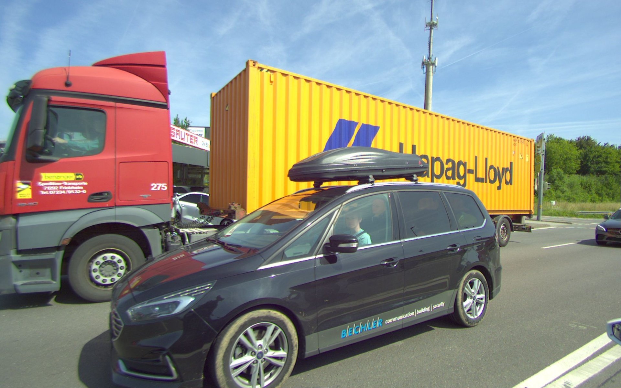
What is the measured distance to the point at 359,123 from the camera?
24.7 ft

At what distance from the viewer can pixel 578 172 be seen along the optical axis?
77.2m

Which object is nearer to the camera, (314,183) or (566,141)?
(314,183)

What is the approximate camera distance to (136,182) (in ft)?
16.4

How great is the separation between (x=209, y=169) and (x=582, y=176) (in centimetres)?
9457

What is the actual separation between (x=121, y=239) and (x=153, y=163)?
123 centimetres

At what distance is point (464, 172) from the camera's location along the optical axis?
10.0 meters

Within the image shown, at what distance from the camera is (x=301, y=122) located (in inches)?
260

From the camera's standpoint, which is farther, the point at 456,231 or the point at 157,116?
the point at 157,116

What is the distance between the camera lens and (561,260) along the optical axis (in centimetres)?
831

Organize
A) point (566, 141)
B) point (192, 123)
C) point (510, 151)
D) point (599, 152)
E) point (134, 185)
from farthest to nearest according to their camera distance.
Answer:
1. point (599, 152)
2. point (566, 141)
3. point (510, 151)
4. point (192, 123)
5. point (134, 185)

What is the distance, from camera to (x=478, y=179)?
10.6m

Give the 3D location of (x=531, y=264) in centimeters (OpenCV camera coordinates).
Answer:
(534, 160, 778)

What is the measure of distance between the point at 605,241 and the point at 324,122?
12900 millimetres

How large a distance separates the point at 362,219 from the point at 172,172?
11.6 feet

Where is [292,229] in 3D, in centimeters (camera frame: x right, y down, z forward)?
(-29, 44, 442)

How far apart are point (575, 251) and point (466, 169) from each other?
4114mm

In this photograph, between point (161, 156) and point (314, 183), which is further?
point (314, 183)

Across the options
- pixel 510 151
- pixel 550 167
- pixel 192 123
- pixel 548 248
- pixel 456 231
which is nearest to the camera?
pixel 456 231

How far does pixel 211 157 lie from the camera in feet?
18.6

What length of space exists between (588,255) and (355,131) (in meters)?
7.92

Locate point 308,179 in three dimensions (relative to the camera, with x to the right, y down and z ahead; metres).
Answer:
(-0.09, -0.34, 6.72)

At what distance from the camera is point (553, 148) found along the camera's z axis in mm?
69875
